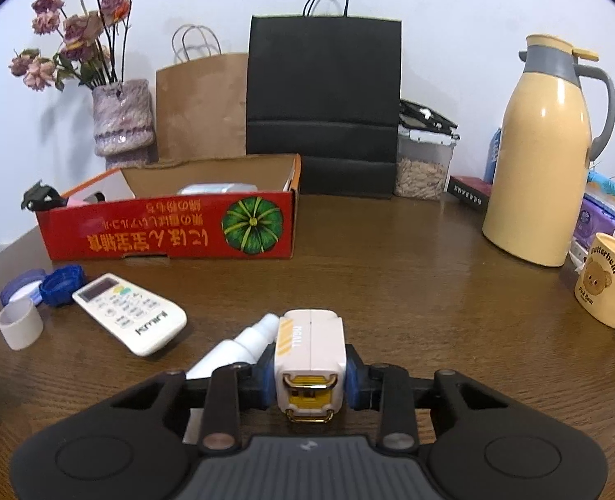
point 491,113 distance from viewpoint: 21 inches.
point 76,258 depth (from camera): 12 inches.
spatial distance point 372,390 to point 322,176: 17 inches.
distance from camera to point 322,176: 20 inches.
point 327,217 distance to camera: 16 inches.
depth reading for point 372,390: 4 inches.
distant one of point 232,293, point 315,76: Point 315,76.
